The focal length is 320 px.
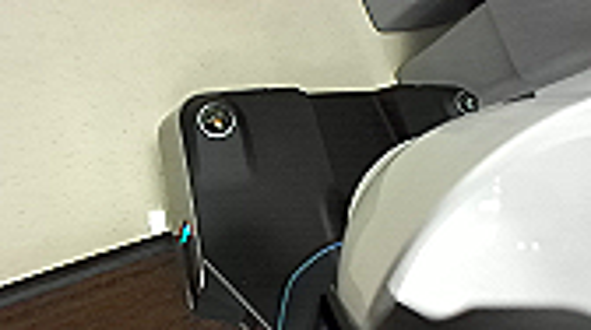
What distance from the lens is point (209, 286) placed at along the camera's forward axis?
1.360 ft

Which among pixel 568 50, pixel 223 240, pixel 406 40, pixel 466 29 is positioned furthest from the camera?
pixel 406 40

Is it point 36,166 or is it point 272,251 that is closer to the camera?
point 272,251

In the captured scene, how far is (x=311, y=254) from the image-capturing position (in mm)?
460

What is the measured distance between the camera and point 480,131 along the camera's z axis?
0.477 feet

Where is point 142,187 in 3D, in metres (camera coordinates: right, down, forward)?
(-0.344, 0.051, 0.719)

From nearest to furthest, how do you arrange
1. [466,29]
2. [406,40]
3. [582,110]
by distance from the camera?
[582,110] < [466,29] < [406,40]

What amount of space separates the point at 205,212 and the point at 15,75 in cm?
58.7

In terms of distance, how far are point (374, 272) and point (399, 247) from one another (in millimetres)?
16

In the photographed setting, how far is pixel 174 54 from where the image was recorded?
79.5cm

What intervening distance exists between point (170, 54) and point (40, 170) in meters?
0.384

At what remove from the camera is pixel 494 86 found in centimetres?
77.5

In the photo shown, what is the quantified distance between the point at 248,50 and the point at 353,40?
1.127 ft

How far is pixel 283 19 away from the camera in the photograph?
938mm

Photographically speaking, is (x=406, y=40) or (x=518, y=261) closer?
(x=518, y=261)

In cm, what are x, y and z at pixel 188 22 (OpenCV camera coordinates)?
(-27.6, -36.7, 82.1)

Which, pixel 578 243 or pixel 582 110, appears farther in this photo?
pixel 578 243

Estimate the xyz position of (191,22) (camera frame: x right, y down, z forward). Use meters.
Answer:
(-0.267, -0.368, 0.823)

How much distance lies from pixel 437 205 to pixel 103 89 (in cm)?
80.0

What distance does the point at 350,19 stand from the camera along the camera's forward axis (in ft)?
3.343

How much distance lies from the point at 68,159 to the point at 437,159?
76.7cm

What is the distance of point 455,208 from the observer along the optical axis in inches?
5.14

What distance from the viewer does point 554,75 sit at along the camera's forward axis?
69.5cm
